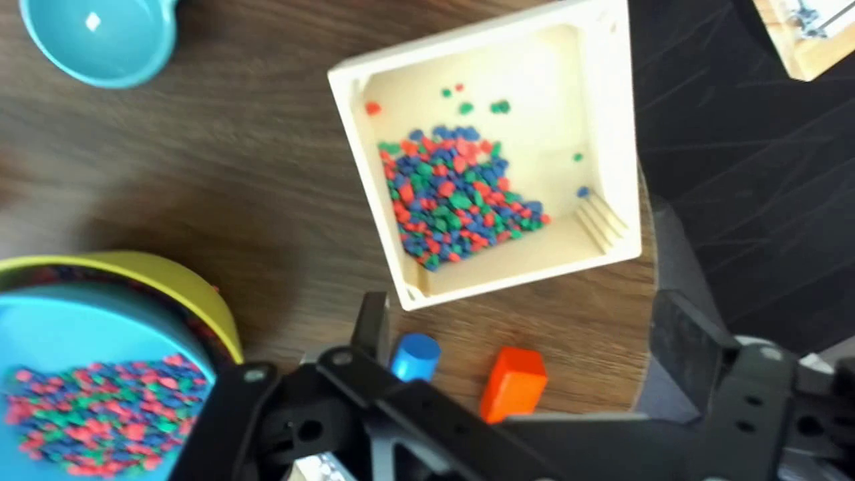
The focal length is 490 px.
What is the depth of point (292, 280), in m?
0.331
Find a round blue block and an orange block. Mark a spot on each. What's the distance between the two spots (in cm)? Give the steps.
Round blue block: pixel (417, 356), depth ≈ 33.1 cm
Orange block: pixel (518, 376), depth ≈ 33.9 cm
Offset in the image plane ≈ 7.1 cm
Depth offset = 33.9 − 33.1 = 0.8 cm
Distance = √(offset in the image plane² + depth offset²) = √(7.1² + 0.8²) = 7.1 cm
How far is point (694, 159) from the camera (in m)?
1.424
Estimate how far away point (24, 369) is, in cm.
32.0
